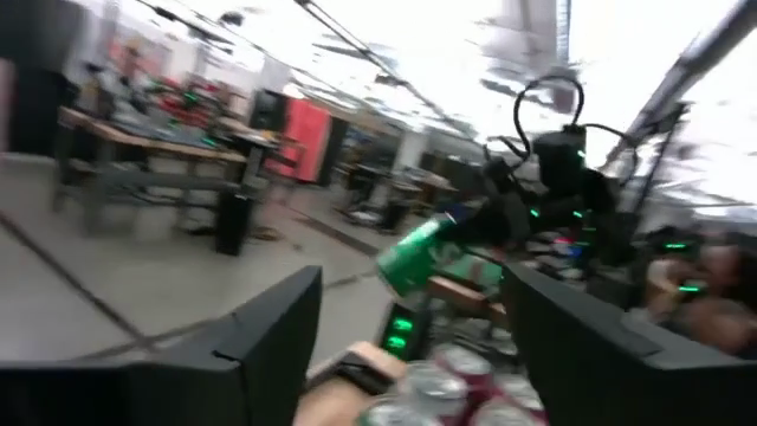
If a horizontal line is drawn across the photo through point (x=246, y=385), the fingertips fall above it.
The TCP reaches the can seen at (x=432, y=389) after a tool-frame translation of 3.3 centimetres right, 19.7 centimetres down and 16.1 centimetres forward.
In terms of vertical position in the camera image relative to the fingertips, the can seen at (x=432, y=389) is further down.
